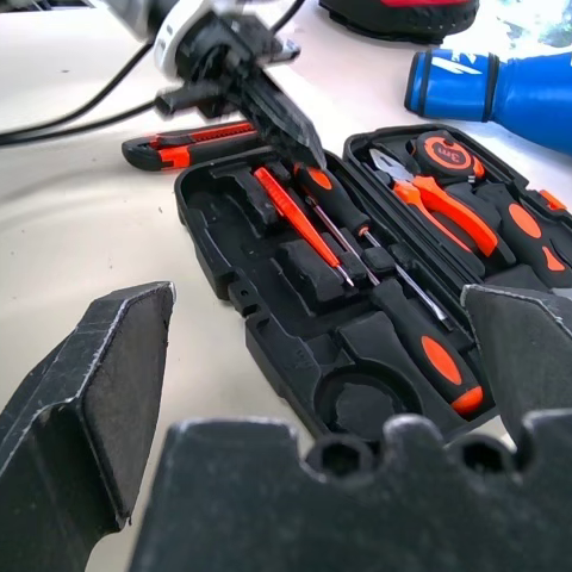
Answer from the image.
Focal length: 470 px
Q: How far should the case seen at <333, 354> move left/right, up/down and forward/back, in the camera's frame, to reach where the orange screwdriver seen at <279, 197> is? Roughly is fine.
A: Left: 0.03 m / up: 0.10 m / forward: 0.07 m
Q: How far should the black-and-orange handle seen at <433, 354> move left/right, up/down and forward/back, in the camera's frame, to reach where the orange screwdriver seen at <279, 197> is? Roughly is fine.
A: Left: 0.08 m / up: 0.10 m / forward: 0.07 m
